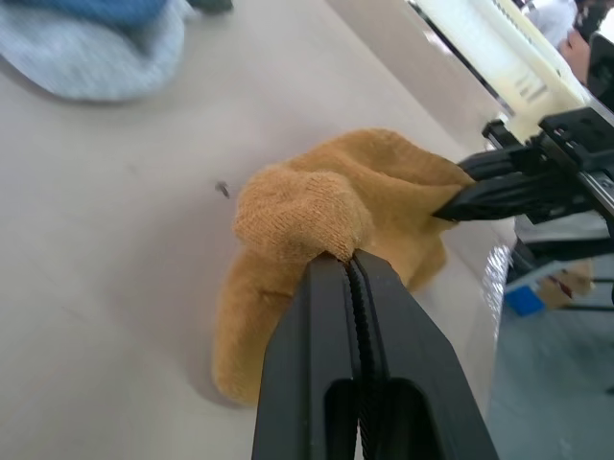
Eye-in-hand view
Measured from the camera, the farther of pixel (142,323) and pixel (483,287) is pixel (483,287).
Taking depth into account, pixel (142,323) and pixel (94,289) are 1.9 cm apart.
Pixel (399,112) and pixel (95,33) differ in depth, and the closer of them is pixel (95,33).
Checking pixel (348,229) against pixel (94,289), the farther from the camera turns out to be pixel (94,289).
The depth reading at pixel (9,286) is 11.0 cm.
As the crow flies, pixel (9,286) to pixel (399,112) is 31.5 cm.
